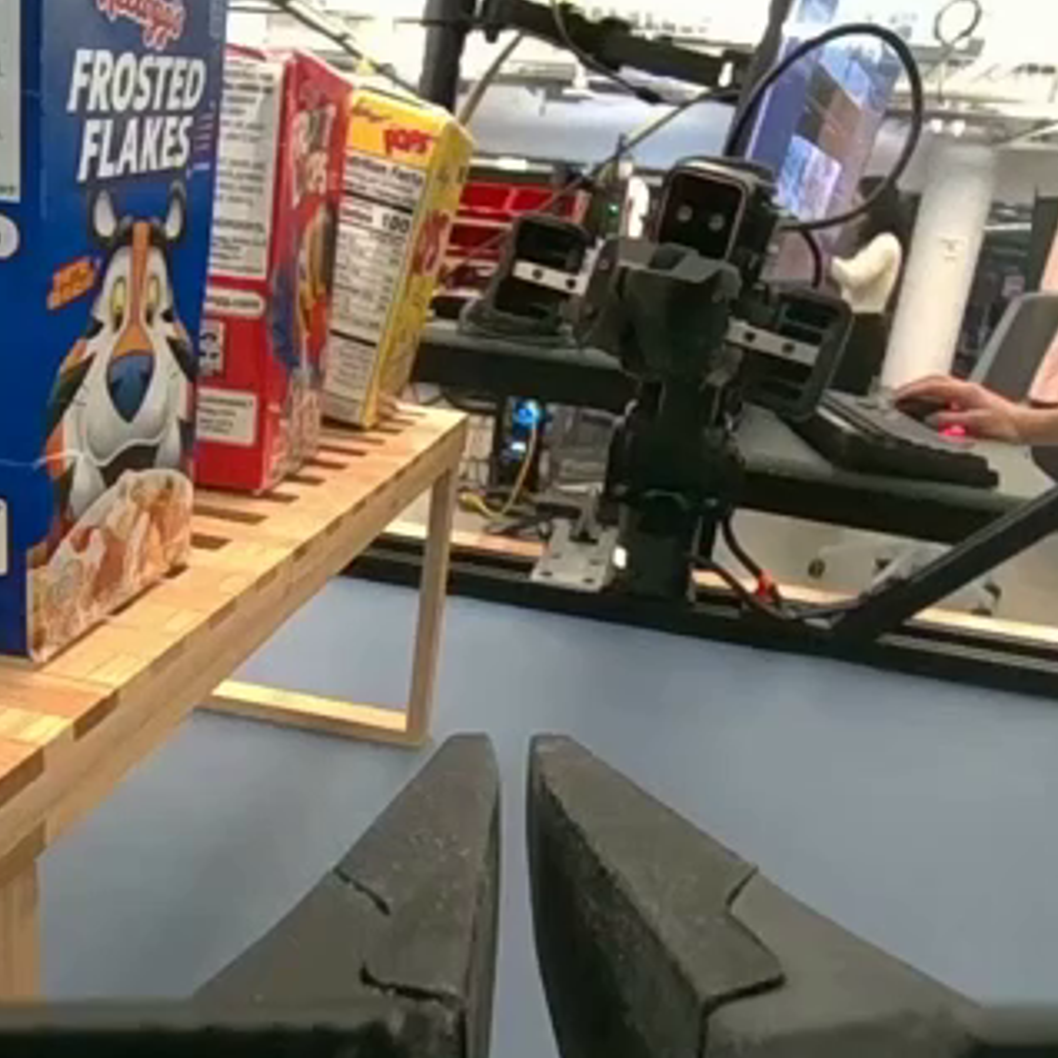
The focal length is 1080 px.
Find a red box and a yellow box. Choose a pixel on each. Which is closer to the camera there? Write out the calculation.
Red box: at (284, 94), depth ≈ 28.1 cm
Yellow box: at (410, 148), depth ≈ 39.1 cm
Comparison: 28.1 < 39.1
Closer: red box
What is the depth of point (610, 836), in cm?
8.0
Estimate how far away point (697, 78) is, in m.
1.214
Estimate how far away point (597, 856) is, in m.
0.077
